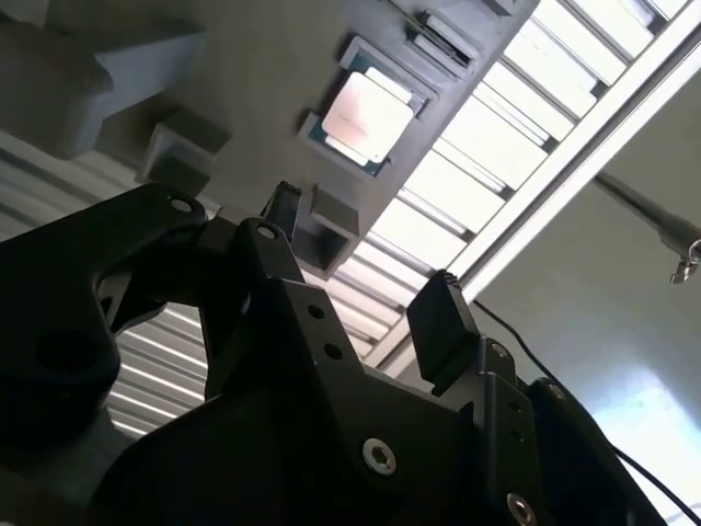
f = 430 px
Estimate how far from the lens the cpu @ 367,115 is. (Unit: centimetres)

About 24 cm

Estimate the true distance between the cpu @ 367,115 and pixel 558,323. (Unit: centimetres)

About 140 cm

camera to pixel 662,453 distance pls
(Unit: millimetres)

About 1829 mm

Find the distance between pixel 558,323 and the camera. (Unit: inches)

About 56 in

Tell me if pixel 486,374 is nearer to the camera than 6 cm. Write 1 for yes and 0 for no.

0

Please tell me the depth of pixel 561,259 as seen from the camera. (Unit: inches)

About 51 in

